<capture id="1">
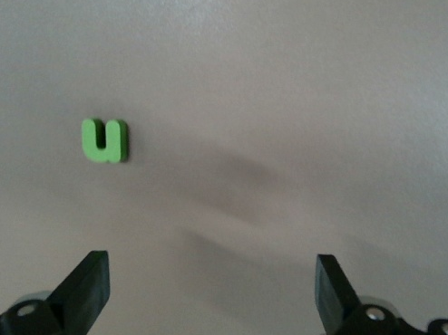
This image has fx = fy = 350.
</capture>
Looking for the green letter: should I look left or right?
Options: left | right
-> left
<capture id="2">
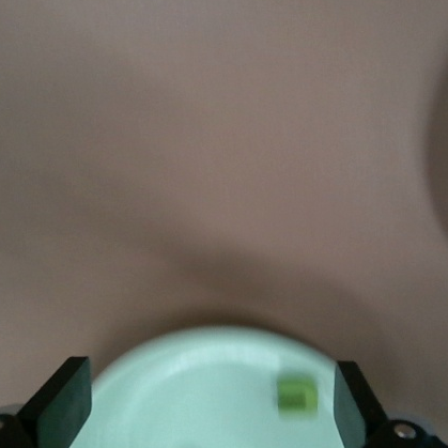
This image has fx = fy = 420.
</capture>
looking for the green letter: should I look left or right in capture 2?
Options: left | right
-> right
